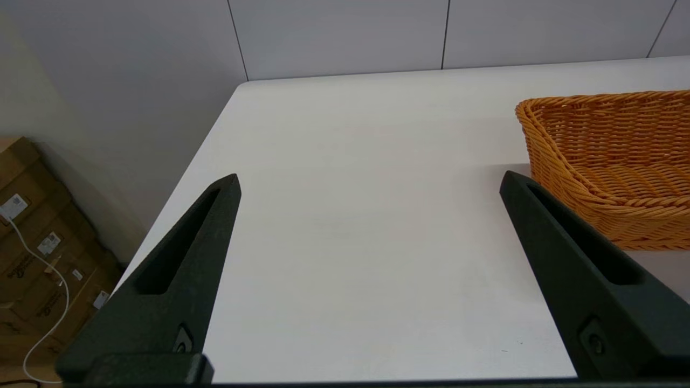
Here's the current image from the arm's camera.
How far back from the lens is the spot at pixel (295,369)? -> Approximately 27.3 cm.
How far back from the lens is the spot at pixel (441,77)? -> Approximately 69.4 cm.
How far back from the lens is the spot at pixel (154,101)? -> Approximately 75.6 cm.
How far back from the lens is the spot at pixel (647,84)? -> Approximately 63.5 cm.
